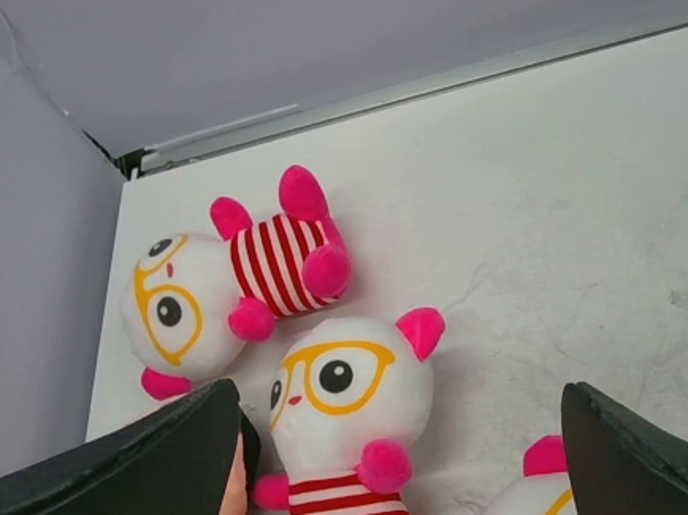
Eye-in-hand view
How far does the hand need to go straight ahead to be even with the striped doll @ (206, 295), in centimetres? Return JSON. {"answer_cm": 21.6}
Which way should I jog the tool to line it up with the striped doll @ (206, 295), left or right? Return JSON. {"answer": "left"}
